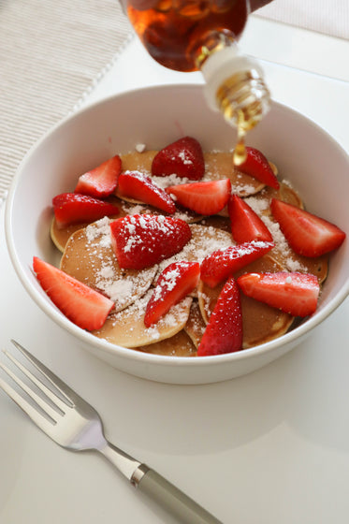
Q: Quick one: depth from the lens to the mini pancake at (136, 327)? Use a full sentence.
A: From the lens, the mini pancake at (136, 327) is about 39.9 centimeters away.
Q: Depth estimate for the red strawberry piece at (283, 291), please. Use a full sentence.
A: The z-distance from the camera to the red strawberry piece at (283, 291) is 39.3 centimeters.
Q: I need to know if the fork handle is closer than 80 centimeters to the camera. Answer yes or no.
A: yes
